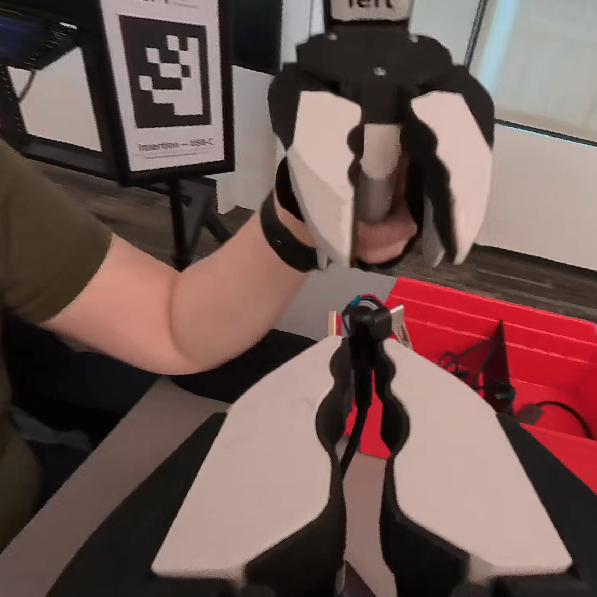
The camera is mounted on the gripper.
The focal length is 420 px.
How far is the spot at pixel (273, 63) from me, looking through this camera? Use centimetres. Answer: The spot at pixel (273, 63) appears at a camera distance of 134.1 centimetres.
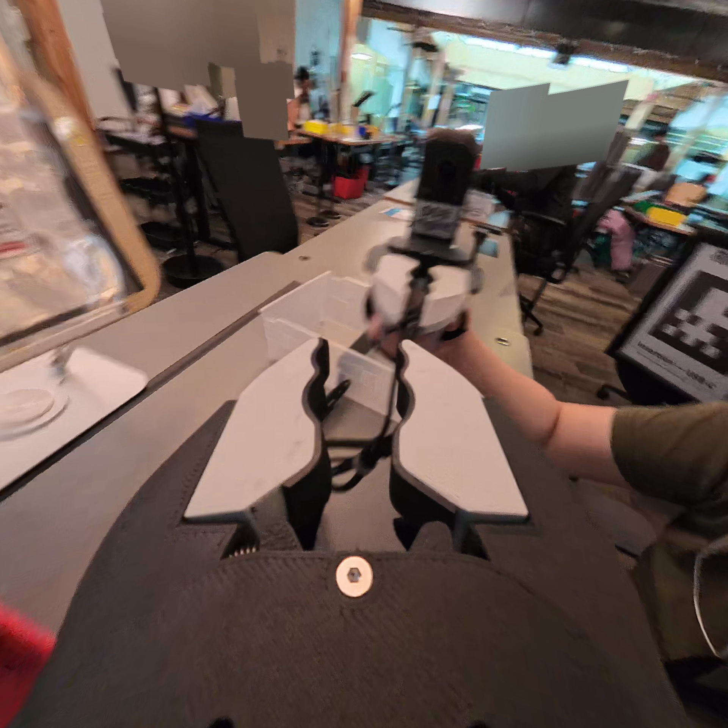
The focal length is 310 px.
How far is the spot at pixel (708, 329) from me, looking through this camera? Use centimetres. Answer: The spot at pixel (708, 329) appears at a camera distance of 60.2 centimetres.
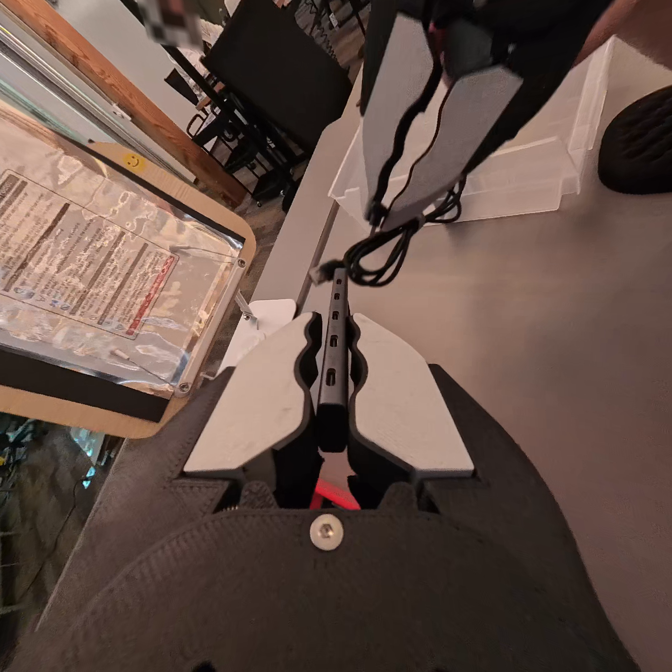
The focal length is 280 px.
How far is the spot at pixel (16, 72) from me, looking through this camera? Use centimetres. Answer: The spot at pixel (16, 72) appears at a camera distance of 265.3 centimetres.
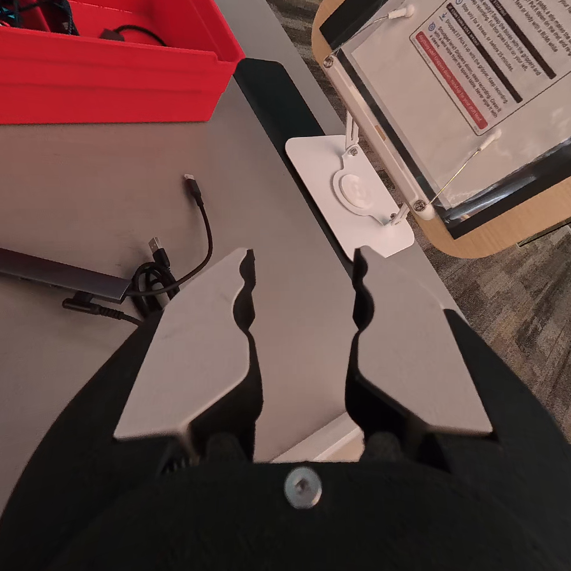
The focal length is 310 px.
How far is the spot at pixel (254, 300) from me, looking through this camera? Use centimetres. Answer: The spot at pixel (254, 300) appears at a camera distance of 34.4 centimetres.
